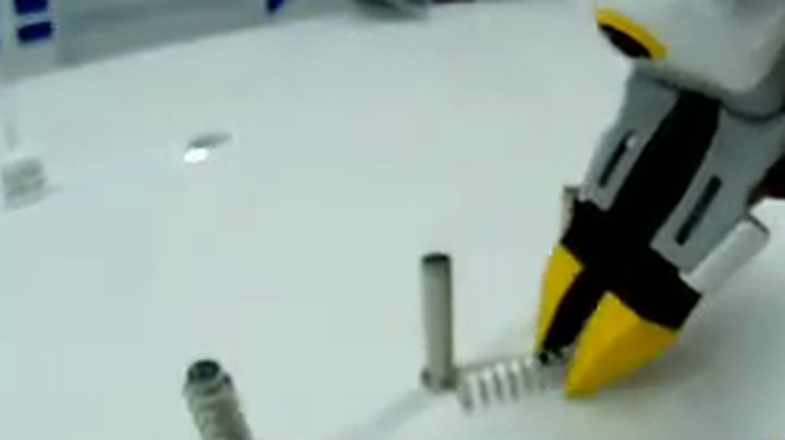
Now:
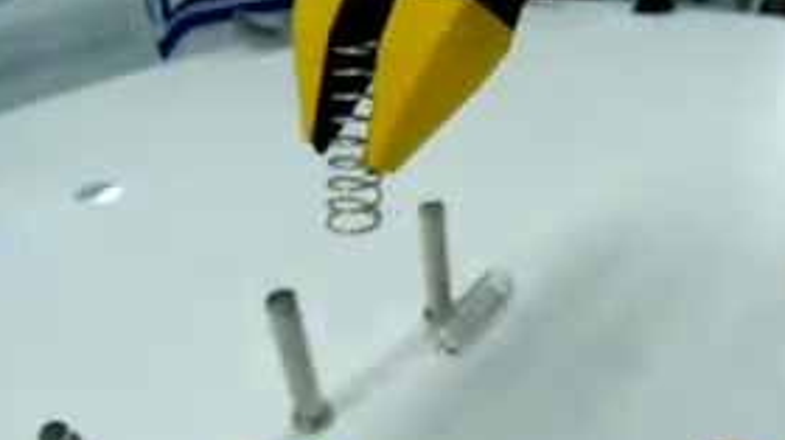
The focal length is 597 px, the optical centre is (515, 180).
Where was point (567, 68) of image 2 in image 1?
hidden
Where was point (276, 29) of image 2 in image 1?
[387, 1]
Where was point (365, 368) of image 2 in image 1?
[489, 339]
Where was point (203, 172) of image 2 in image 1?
[321, 136]
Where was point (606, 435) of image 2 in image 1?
[710, 423]
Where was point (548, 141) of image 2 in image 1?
hidden
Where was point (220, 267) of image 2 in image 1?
[343, 230]
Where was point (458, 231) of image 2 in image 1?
hidden
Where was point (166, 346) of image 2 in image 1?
[290, 300]
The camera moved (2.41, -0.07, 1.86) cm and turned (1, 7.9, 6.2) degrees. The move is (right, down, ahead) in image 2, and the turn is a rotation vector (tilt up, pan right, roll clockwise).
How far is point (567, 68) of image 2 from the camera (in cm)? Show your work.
Same point in image 1: hidden, so can't triangulate
Depth: about 79.8 cm
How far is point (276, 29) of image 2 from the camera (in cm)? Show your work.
Same point in image 1: (387, 1)
Lens distortion: too large to triangulate
Depth: about 99.0 cm
